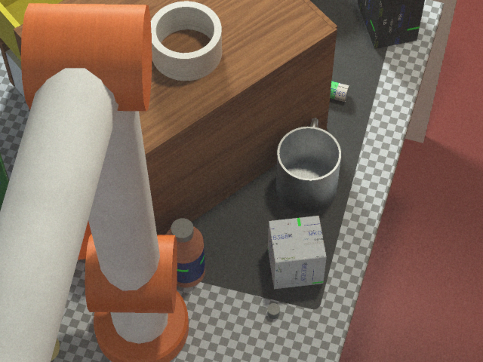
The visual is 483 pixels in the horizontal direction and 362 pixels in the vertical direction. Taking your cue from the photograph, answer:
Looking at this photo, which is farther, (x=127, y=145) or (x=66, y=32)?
(x=127, y=145)

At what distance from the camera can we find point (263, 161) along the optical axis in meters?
1.755

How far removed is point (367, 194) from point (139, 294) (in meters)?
0.445

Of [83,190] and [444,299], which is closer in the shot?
[83,190]

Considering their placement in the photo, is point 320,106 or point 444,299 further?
point 444,299

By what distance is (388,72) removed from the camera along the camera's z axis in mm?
1878

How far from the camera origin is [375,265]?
8.272 feet

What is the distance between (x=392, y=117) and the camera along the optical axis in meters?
1.834

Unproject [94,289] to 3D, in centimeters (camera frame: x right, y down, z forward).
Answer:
(-18.0, 13.3, 146.5)

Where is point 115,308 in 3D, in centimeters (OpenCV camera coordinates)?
(-15.7, 15.9, 148.4)

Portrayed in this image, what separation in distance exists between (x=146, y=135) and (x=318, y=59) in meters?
0.275

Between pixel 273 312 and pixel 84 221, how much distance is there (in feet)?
2.179

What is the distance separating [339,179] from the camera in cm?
177.7

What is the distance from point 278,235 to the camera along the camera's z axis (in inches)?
64.35

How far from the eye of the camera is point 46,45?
104.7 cm

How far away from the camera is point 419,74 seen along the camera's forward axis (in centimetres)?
187.6

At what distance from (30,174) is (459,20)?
201.0cm

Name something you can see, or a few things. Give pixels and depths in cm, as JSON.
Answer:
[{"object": "bottle", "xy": [189, 253], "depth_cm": 160.7}]
